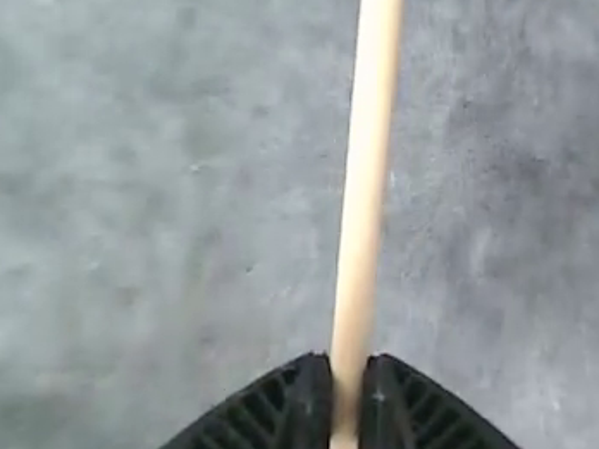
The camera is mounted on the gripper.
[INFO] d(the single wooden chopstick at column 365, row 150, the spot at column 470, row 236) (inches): 2.2
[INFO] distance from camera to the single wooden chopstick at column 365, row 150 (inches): 4.6
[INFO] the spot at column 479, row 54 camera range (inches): 6.1
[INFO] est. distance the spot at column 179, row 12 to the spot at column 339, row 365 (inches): 3.2
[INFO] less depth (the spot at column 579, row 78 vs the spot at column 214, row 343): spot at column 579, row 78
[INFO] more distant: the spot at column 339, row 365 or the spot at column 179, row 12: spot at column 179, row 12
